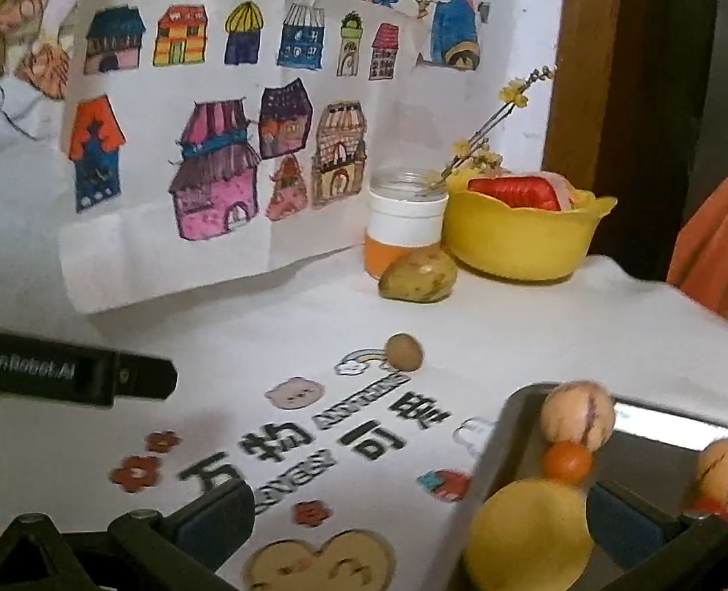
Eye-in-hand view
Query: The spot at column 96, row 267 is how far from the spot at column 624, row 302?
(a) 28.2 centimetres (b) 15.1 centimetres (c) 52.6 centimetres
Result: c
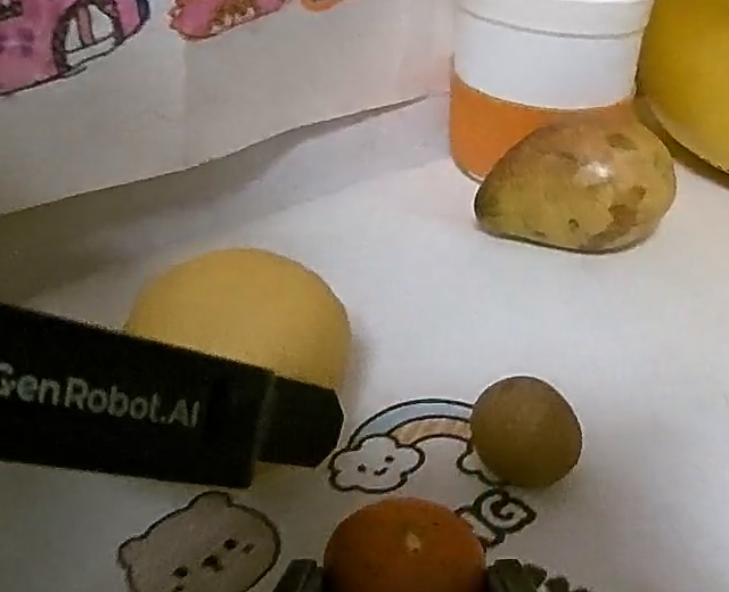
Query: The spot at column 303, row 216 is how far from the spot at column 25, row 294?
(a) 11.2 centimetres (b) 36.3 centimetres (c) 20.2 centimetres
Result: a
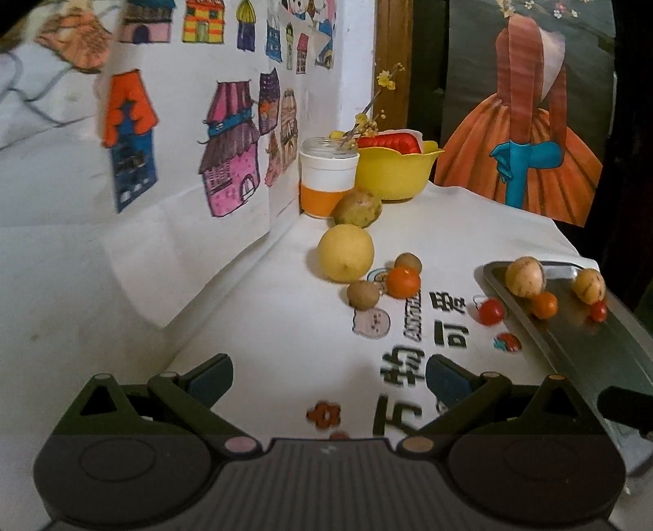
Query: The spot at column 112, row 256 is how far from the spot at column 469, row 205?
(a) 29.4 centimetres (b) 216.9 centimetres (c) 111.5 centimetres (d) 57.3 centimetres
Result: d
